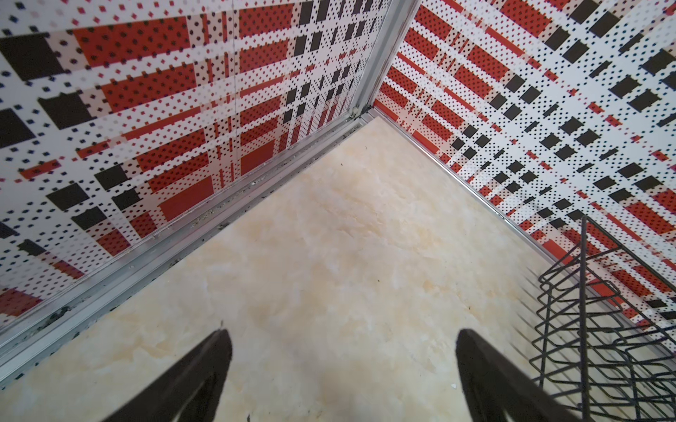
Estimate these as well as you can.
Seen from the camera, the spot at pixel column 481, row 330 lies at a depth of 33.5 cm.
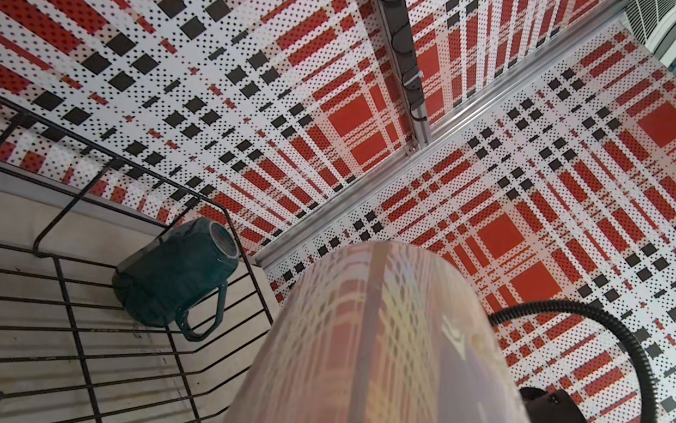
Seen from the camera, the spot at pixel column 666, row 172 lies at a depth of 65.5 cm.
